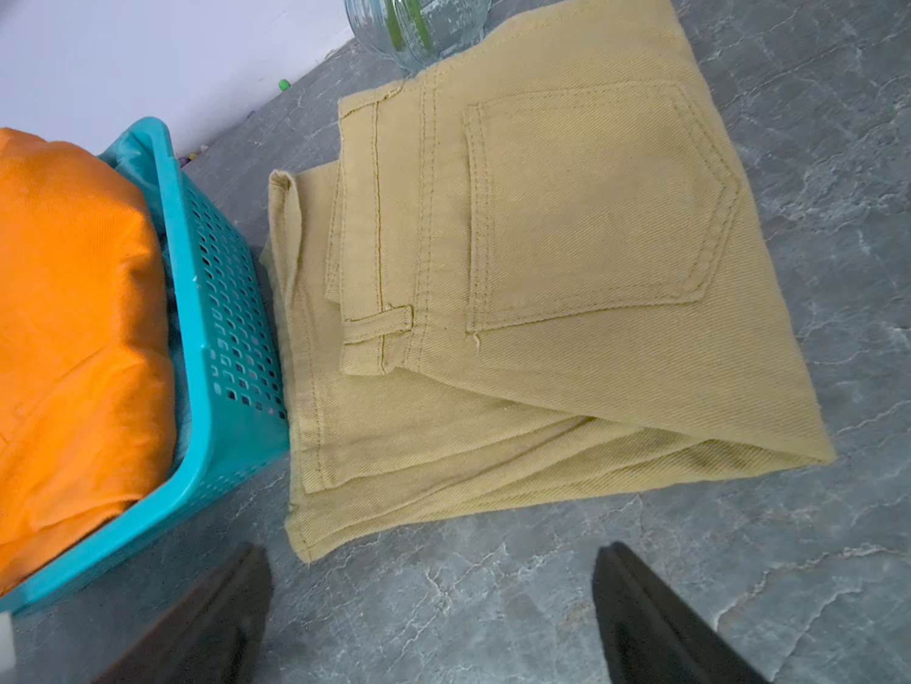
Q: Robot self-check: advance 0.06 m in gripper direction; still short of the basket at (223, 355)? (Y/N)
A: Y
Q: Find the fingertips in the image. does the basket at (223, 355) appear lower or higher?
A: higher
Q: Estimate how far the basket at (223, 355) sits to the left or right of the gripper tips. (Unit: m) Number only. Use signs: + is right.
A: -0.108
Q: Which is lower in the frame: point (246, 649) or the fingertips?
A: point (246, 649)
